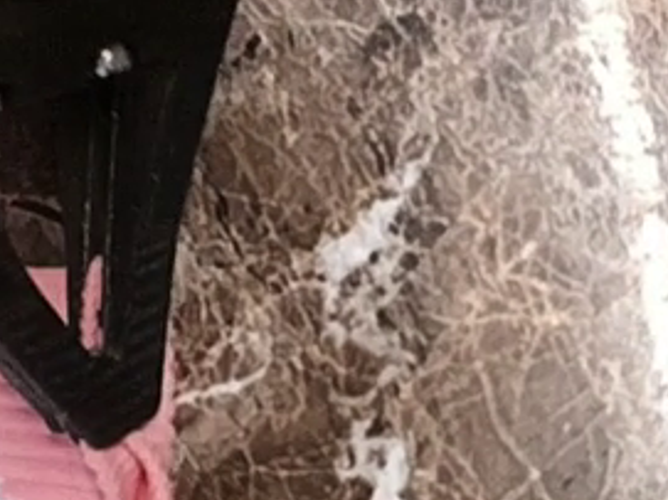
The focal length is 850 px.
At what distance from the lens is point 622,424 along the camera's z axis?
0.145 meters

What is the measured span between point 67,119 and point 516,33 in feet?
0.284

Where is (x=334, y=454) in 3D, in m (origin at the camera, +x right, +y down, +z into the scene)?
(0.000, 0.037, 0.150)

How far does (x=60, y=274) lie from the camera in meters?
0.157

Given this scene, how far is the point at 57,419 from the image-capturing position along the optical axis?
13.5 centimetres

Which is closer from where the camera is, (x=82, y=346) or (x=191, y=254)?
(x=82, y=346)

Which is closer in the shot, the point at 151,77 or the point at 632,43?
the point at 151,77

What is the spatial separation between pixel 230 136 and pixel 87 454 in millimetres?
66

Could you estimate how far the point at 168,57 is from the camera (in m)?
0.123

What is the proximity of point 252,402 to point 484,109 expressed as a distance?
0.070 metres

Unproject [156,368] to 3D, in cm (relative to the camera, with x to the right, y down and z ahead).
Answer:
(-3.1, 2.0, 14.2)

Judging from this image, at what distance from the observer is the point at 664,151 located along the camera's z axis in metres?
0.153

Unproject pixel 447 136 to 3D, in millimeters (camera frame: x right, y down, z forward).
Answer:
(21, -22, 158)

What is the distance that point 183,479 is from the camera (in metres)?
0.152

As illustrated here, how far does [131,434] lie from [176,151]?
0.049 m

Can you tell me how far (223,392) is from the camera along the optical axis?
0.154m

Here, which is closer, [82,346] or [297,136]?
[82,346]

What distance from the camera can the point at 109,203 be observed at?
138 millimetres

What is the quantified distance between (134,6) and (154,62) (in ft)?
0.039

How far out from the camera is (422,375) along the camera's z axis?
151 mm

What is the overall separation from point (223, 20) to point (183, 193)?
0.028 m
